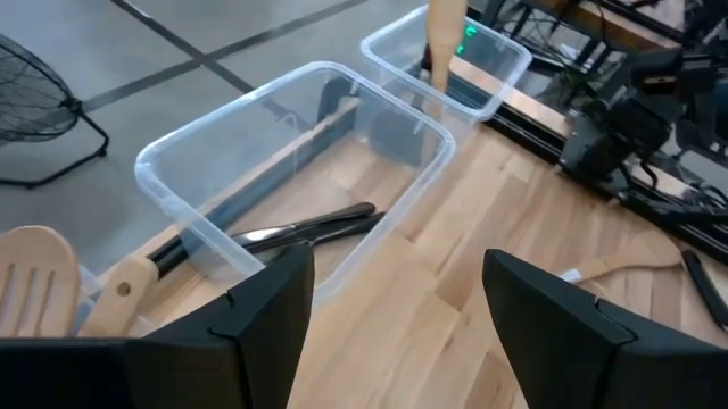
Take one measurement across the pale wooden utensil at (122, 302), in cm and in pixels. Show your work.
Physical size ≈ 2.2 cm
Opposite edges: (102, 291), (136, 310)
Apparent size = √((136 − 102)² + (310 − 291)²) = 39 px
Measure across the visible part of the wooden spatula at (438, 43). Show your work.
Physical size ≈ 4.7 cm
Opposite edges: (427, 42), (457, 46)
Apparent size = √((457 − 427)² + (46 − 42)²) = 30 px
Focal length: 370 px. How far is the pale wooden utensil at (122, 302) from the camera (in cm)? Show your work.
Depth = focal length × physical size ÷ apparent size = 370 × 2.2 ÷ 39 = 20.9 cm
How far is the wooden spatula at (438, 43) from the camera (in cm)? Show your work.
Depth = focal length × physical size ÷ apparent size = 370 × 4.7 ÷ 30 = 58.0 cm
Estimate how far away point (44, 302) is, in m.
0.203
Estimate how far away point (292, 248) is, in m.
0.433
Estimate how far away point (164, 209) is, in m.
0.269
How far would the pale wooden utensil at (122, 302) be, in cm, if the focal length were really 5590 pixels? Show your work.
Depth = focal length × physical size ÷ apparent size = 5590 × 2.2 ÷ 39 = 315.3 cm
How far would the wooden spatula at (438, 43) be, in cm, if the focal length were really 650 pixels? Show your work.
Depth = focal length × physical size ÷ apparent size = 650 × 4.7 ÷ 30 = 101.8 cm
